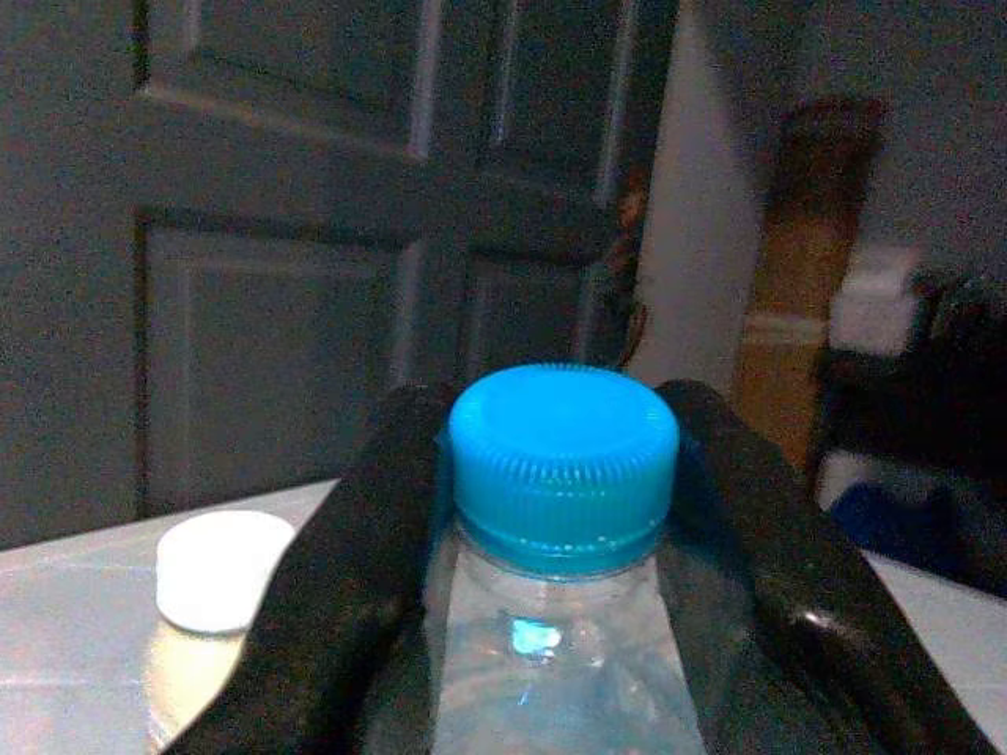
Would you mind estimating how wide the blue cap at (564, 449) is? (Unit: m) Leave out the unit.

0.026

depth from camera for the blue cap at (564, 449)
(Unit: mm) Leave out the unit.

73

